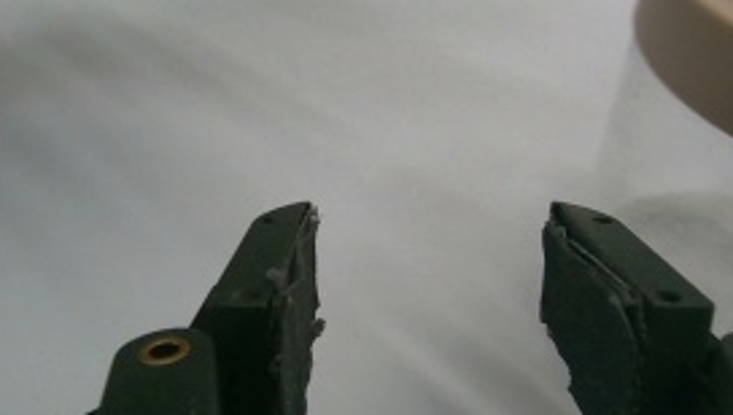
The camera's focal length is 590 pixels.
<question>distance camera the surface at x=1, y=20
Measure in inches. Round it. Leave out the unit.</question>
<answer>11</answer>
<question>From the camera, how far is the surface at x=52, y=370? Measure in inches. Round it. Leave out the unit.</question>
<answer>6</answer>
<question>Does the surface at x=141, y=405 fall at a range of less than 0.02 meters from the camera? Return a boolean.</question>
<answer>false</answer>
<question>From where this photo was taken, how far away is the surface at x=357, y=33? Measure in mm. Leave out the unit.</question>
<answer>264</answer>
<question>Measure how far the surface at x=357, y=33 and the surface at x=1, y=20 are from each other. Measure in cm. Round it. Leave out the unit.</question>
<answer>18</answer>
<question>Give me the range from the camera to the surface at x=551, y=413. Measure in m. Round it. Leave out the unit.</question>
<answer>0.14</answer>
